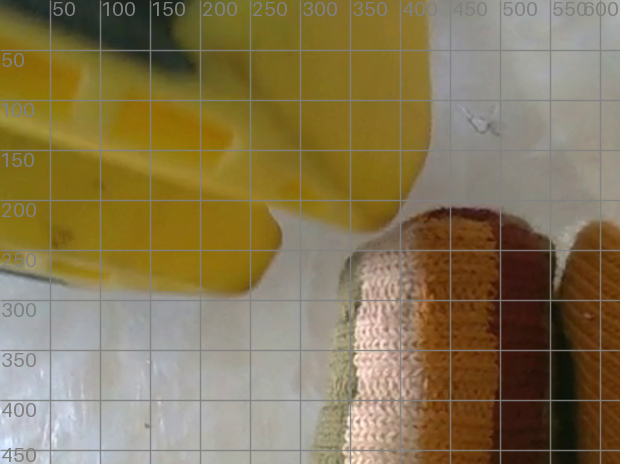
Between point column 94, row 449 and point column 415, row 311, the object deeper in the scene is point column 94, row 449.
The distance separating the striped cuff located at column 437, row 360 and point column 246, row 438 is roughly 8 centimeters.
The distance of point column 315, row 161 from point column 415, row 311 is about 3 centimeters.
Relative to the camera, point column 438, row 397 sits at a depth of 8 centimeters.
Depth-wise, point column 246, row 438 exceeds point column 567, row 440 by 6 centimeters.
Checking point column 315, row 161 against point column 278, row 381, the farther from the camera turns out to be point column 278, row 381.
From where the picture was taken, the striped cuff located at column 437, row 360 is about 8 centimeters away.
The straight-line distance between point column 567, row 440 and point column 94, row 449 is 12 centimeters.
